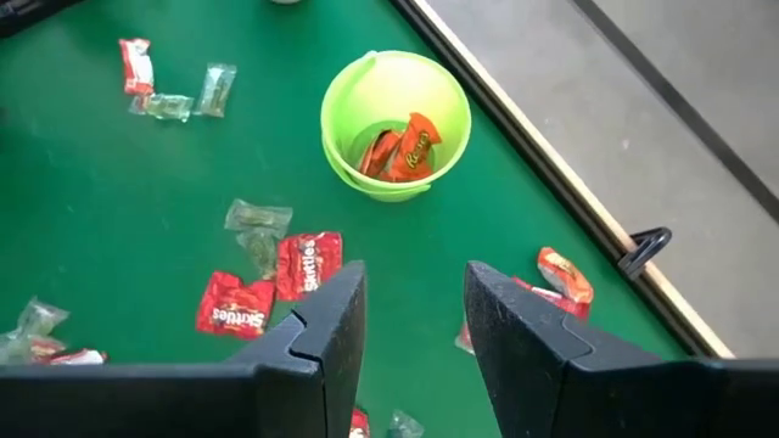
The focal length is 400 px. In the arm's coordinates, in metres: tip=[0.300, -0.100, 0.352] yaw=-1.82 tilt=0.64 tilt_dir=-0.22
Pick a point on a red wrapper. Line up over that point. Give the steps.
Red wrapper: pixel (236, 304)
Where the gripper would land: (401, 319)
Gap right in the image ≈ -0.183 m
Gap up in the image ≈ 0.014 m
Image right, in the arm's axes = (cos(yaw), sin(yaw)) = (cos(-1.82), sin(-1.82)) = (-0.247, -0.969)
Image up, in the arm's axes = (-sin(yaw), cos(yaw)) = (0.969, -0.247)
Move = gap right × image right + gap up × image up = -0.183 × (-0.247, -0.969) + 0.014 × (0.969, -0.247) = (0.059, 0.174) m
Goal = tip + move = (0.300, -0.100) + (0.059, 0.174) = (0.359, 0.074) m
Distance to move = √(0.059² + 0.174²) = 0.184 m
Lined up before moving (within 0.02 m)? 0.184 ≥ 0.02, so no
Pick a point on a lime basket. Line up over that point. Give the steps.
Lime basket: pixel (393, 84)
Where the gripper would land: (401, 319)
Gap right in the image ≈ -0.008 m
Gap up in the image ≈ 0.250 m
Image right, in the arm's axes = (cos(yaw), sin(yaw)) = (cos(-1.82), sin(-1.82)) = (-0.247, -0.969)
Image up, in the arm's axes = (-sin(yaw), cos(yaw)) = (0.969, -0.247)
Move = gap right × image right + gap up × image up = -0.008 × (-0.247, -0.969) + 0.250 × (0.969, -0.247) = (0.244, -0.054) m
Goal = tip + move = (0.300, -0.100) + (0.244, -0.054) = (0.544, -0.154) m
Distance to move = √(0.244² + (-0.054)²) = 0.250 m
Lined up before moving (within 0.02 m)? 0.250 ≥ 0.02, so no
